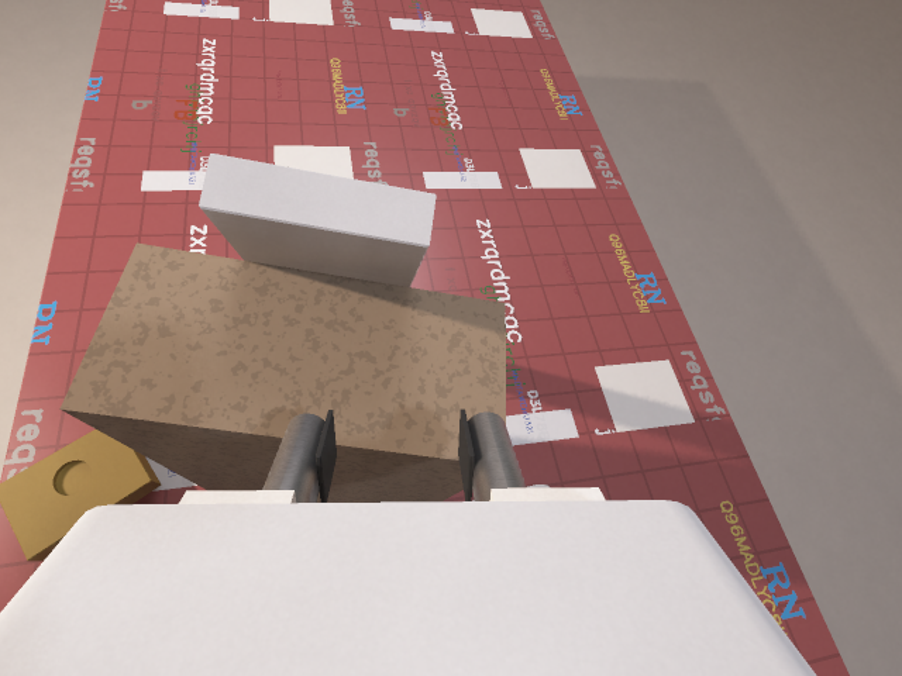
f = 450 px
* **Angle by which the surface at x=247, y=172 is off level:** 18°
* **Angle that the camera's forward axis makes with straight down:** 29°
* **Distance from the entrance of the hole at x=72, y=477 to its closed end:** 0.3 centimetres
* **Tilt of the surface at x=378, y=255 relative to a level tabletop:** 72°
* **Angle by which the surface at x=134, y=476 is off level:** 0°
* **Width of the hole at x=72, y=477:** 2.1 centimetres
